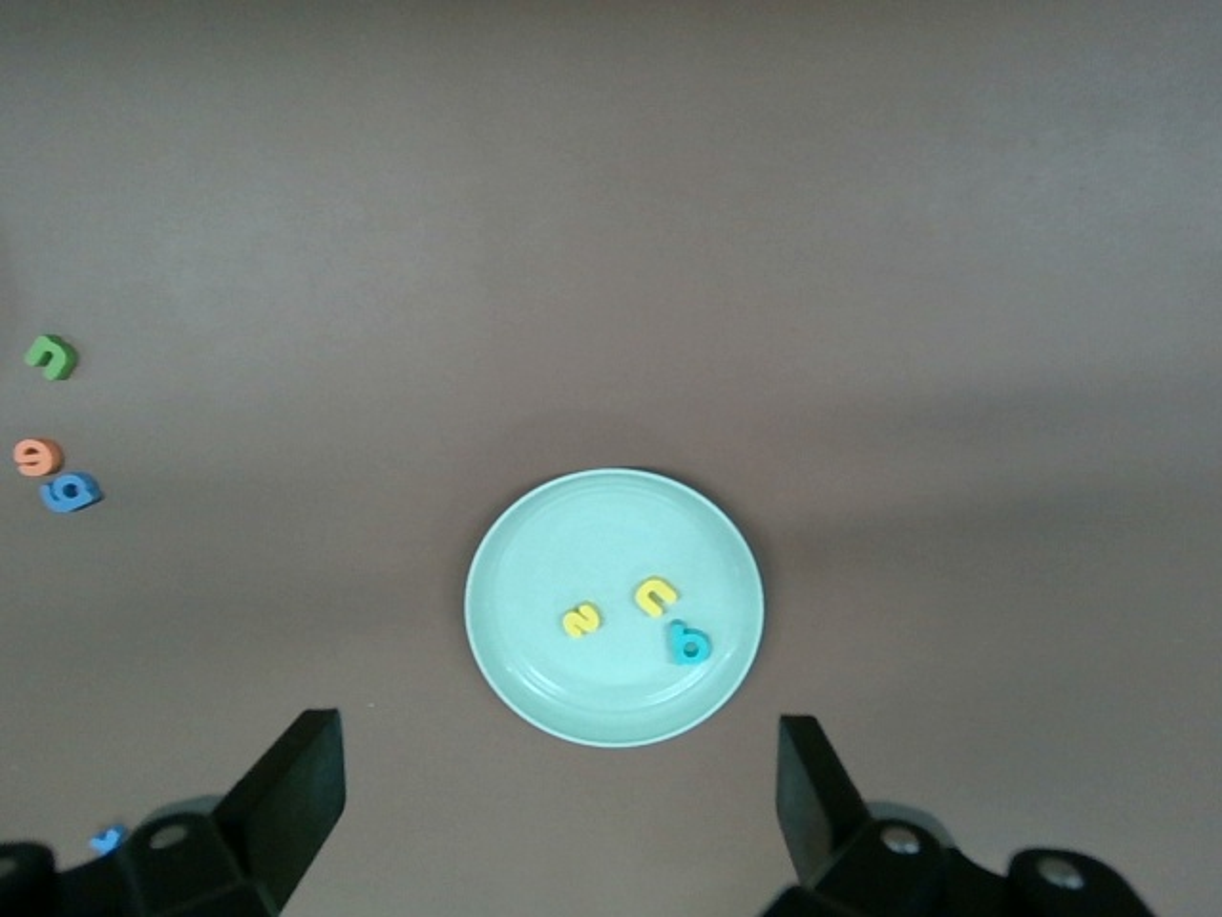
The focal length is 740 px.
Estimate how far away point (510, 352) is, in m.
0.48
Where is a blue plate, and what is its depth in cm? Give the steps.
Location: (600, 663)
Opposite edges: (466, 607), (762, 607)
Size in pixels = 762 − 466 = 296 px
Physical size ≈ 19.8 cm
Depth = focal length × physical size ÷ size in pixels = 740 × 19.8 ÷ 296 = 49.5 cm
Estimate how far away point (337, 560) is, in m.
0.52
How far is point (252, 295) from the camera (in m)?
0.48
